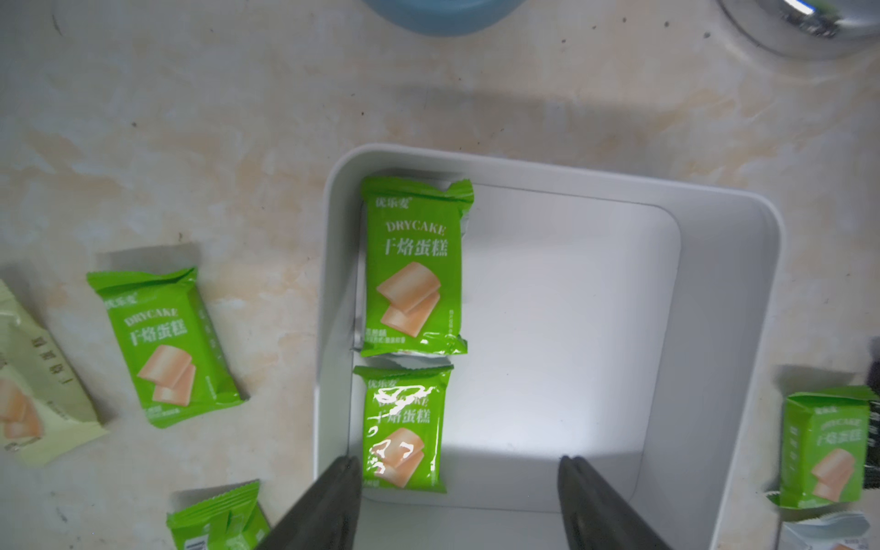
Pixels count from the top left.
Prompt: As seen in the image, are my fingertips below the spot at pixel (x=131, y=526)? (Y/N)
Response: N

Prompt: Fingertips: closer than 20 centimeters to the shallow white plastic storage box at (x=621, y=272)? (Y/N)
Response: Y

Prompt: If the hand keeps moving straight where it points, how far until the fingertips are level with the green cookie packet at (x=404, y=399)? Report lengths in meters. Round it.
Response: approximately 0.05 meters

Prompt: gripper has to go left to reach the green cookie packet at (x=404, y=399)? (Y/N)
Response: Y

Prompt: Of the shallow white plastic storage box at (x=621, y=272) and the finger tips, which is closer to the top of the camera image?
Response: the shallow white plastic storage box at (x=621, y=272)

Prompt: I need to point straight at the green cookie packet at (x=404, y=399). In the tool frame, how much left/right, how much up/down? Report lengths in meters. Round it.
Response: left by 0.02 meters, down by 0.03 meters

